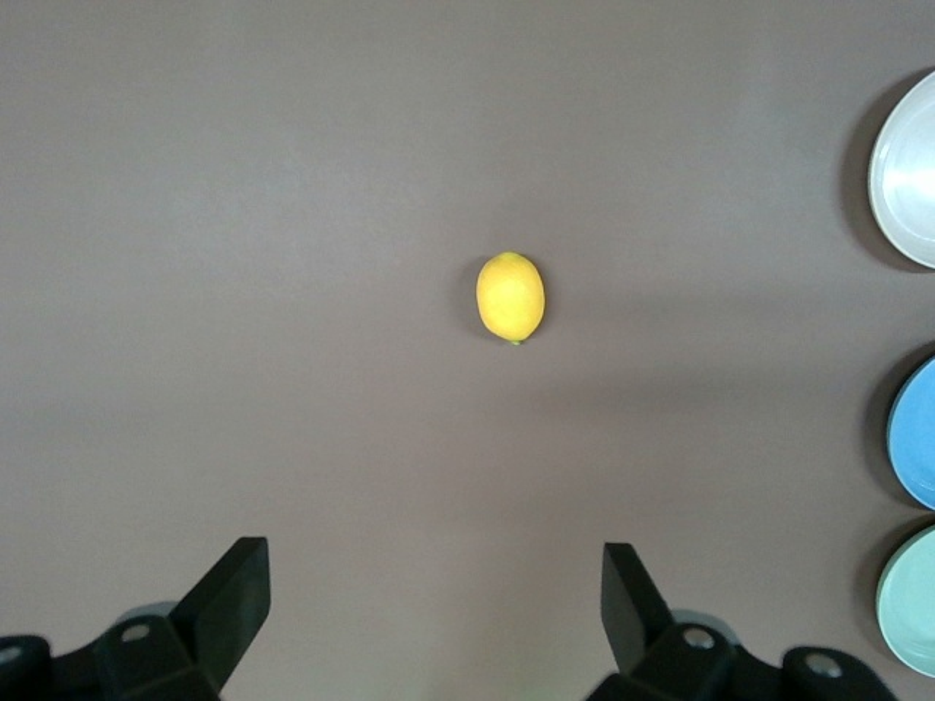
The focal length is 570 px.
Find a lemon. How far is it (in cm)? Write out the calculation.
Location: (512, 292)
Edges: (510, 251), (510, 341)
Span in pixels = 341 - 251 = 90 px
Real span ~ 8.5 cm
Depth = focal length * real span / span in pixels = 570 * 8.5 / 90 = 53.8 cm
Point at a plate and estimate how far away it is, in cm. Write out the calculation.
Location: (903, 592)
Edges: (905, 542), (905, 663)
Span in pixels = 663 - 542 = 121 px
Real span ~ 14.0 cm
Depth = focal length * real span / span in pixels = 570 * 14.0 / 121 = 66.0 cm
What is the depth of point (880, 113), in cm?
54.7
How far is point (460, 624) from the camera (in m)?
0.659
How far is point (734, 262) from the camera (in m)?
0.576
